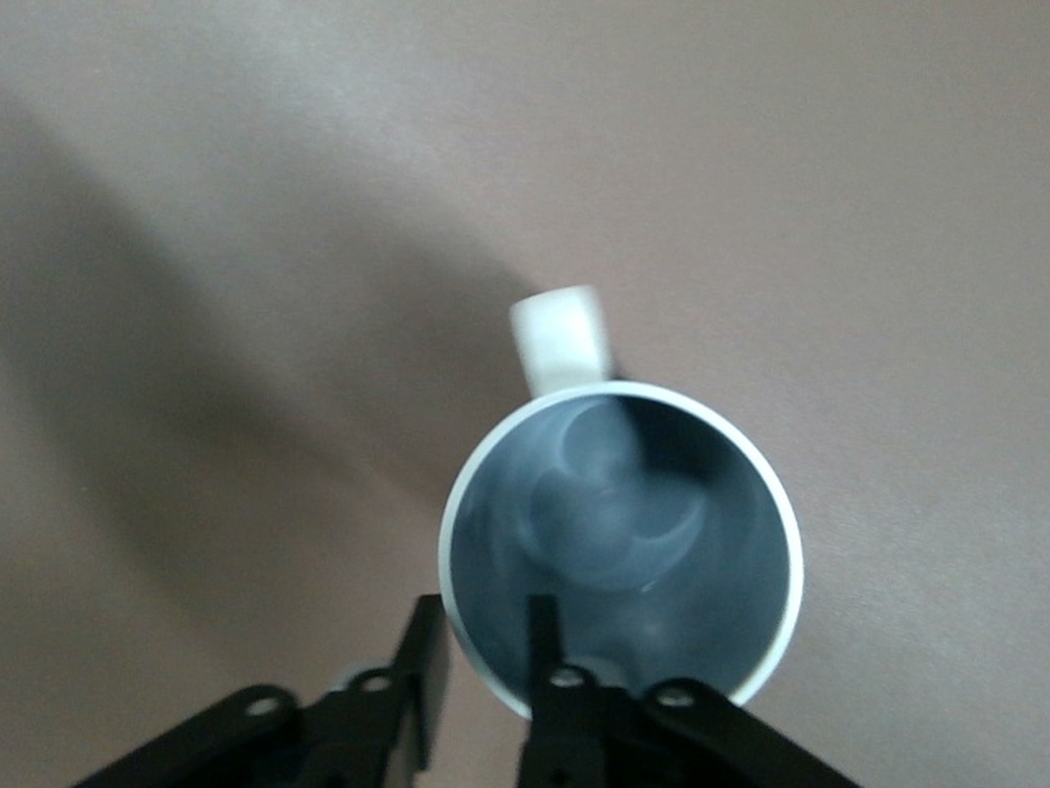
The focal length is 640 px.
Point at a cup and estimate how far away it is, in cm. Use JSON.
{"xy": [614, 496], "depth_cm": 20.1}
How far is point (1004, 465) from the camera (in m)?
0.224
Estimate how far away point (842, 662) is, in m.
0.232
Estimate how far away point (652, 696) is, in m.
0.110
